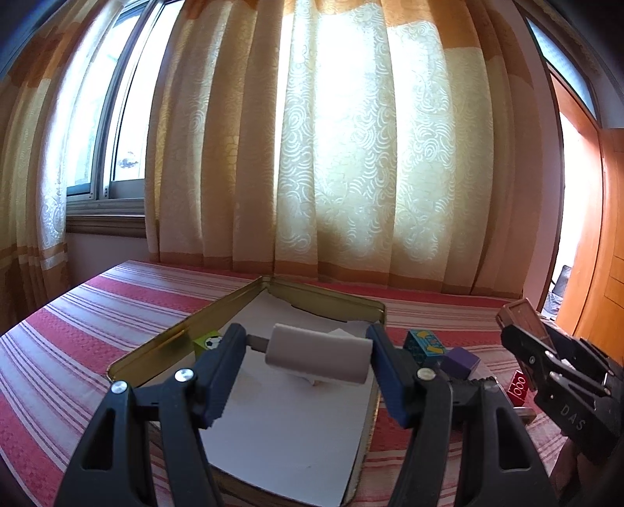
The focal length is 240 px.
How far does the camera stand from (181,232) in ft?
1.573

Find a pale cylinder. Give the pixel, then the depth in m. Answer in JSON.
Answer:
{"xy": [318, 360], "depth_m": 0.098}

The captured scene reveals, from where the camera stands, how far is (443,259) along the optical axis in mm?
494

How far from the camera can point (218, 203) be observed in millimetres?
456

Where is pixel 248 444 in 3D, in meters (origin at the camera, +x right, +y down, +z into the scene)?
(-0.044, 0.136, 0.142)

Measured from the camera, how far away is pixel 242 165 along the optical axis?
423 mm

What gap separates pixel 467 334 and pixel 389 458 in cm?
30.1

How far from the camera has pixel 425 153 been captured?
419mm

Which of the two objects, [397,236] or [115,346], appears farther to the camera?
[397,236]

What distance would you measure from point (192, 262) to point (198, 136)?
28.1 cm

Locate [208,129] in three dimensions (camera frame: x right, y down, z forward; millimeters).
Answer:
(-194, -276, 394)

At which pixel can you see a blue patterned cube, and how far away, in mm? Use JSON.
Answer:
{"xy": [423, 347], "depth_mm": 254}

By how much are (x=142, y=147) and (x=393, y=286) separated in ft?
2.875

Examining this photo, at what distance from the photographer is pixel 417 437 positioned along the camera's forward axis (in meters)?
0.048

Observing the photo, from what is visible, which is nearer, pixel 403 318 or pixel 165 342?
pixel 165 342

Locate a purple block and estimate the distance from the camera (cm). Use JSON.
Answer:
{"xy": [462, 361], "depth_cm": 20.3}

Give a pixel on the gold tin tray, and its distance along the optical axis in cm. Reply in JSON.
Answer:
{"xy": [178, 337], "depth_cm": 20.9}

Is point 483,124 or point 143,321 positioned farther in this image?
point 483,124

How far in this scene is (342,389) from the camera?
0.216 metres

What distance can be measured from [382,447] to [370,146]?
0.470 metres

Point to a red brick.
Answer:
(519,388)

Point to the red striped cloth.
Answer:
(78, 320)

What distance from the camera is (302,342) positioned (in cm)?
10.2
